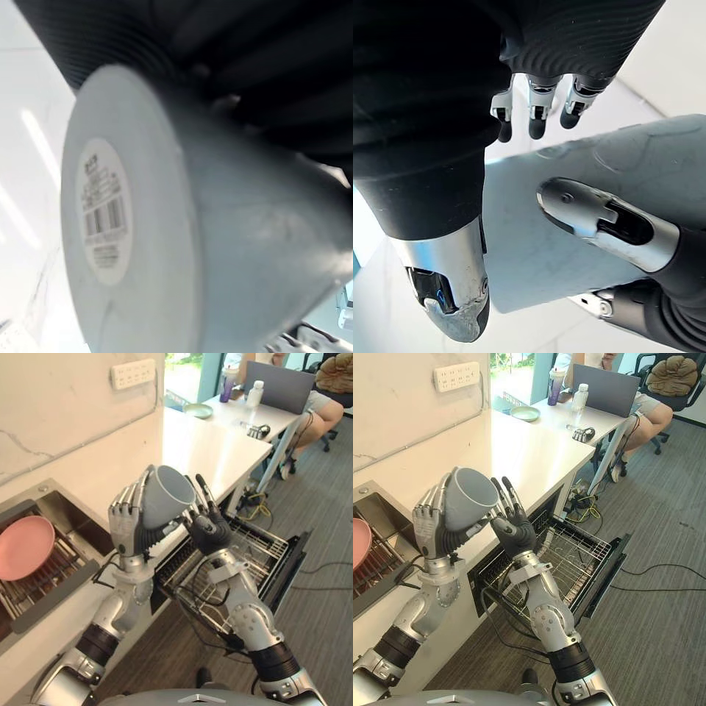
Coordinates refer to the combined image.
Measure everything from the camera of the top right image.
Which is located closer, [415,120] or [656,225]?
[415,120]

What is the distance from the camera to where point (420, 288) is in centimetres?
6.5

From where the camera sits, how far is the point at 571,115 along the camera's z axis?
184mm

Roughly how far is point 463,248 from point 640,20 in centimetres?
8.0

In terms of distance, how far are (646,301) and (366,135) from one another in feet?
0.41

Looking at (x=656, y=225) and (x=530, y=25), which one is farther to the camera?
(x=656, y=225)

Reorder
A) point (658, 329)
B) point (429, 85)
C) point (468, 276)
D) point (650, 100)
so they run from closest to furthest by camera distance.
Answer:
point (429, 85)
point (468, 276)
point (658, 329)
point (650, 100)

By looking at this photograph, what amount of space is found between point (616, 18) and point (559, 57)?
20mm

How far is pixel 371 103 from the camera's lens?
4.0 cm

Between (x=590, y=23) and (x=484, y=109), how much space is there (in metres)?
0.04

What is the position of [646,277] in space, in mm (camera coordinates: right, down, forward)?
(54, 47, 107)

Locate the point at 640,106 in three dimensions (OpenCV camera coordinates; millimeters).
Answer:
(302, -193, 647)

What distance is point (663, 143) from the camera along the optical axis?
115 mm

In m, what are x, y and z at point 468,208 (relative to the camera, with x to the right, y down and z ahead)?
(-0.017, 0.009, 0.060)

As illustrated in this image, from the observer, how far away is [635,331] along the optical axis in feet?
0.36

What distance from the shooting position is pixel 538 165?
0.366ft

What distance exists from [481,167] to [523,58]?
4.0 cm

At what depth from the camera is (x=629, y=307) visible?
0.361ft

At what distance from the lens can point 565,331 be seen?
584 millimetres

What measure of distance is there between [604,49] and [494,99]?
97 mm

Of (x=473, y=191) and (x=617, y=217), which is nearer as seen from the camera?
(x=473, y=191)

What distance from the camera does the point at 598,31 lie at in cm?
6.4

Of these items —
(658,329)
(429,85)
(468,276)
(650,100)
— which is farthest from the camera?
(650,100)
